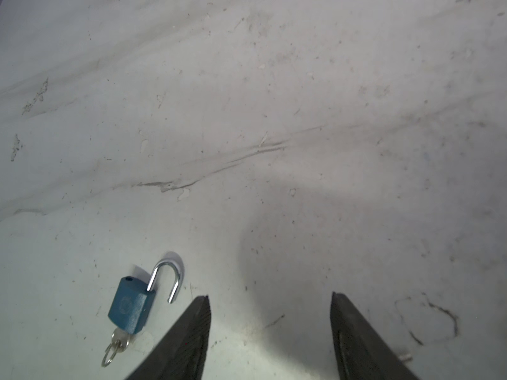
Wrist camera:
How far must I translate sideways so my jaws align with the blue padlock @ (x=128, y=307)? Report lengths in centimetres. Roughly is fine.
left: 9

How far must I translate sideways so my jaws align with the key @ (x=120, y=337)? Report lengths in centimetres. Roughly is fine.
left: 10

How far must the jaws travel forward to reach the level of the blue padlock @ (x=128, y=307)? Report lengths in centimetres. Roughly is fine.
3

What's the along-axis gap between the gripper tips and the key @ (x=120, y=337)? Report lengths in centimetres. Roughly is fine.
2

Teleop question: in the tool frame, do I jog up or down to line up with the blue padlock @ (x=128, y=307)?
down

